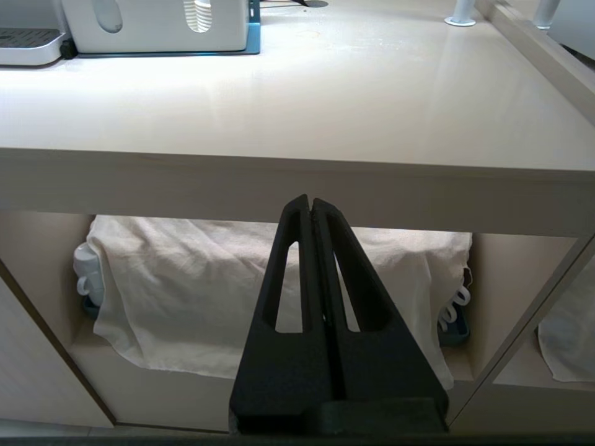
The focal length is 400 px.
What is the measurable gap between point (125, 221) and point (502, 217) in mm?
659

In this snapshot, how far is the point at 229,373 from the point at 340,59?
60.4 centimetres

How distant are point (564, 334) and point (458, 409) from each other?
25.9 cm

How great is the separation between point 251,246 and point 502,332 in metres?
0.462

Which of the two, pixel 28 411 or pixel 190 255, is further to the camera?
pixel 28 411

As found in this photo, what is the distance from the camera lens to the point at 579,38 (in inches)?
25.57

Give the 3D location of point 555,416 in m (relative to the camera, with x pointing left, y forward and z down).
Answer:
(-0.542, 0.875, 0.409)

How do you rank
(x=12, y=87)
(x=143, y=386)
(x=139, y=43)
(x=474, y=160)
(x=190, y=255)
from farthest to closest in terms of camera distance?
(x=143, y=386), (x=190, y=255), (x=139, y=43), (x=12, y=87), (x=474, y=160)

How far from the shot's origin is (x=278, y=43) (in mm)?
700

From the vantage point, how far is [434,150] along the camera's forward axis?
45.4 cm

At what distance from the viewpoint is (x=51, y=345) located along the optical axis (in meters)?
0.741

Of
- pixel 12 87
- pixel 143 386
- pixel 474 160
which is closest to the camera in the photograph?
pixel 474 160

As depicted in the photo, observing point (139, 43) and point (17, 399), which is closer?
point (139, 43)

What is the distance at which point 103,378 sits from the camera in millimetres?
868

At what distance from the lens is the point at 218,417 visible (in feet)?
3.162

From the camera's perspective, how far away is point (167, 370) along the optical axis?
800 millimetres

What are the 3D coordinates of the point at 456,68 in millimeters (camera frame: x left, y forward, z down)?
(-239, 629, -234)

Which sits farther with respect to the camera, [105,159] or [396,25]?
[396,25]

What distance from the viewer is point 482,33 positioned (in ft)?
2.479

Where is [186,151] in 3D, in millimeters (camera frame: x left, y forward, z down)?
(122, 440, -79)

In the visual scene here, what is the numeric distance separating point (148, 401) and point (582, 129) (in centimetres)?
97.1

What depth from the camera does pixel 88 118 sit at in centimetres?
49.1

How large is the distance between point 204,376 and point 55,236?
0.397 m
